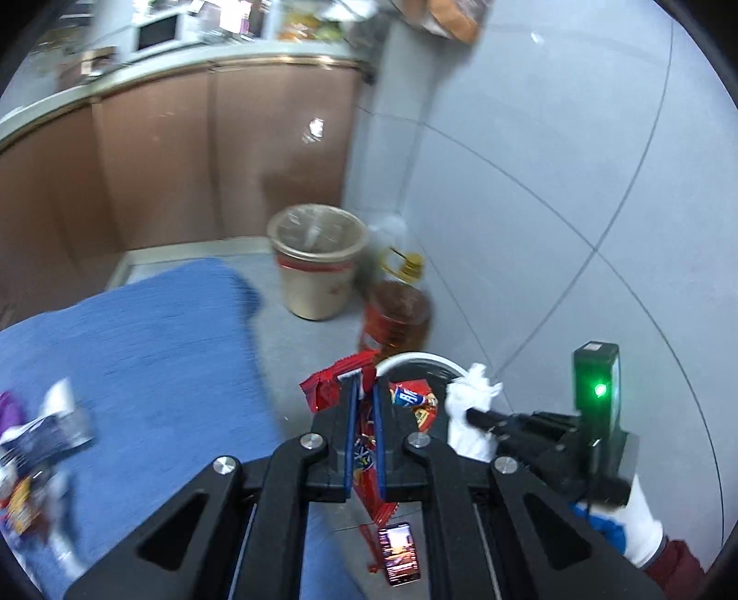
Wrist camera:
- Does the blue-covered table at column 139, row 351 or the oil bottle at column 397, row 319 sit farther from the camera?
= oil bottle
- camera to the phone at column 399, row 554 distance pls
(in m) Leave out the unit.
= 0.457
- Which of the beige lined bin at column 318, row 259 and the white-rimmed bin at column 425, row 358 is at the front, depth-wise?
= white-rimmed bin
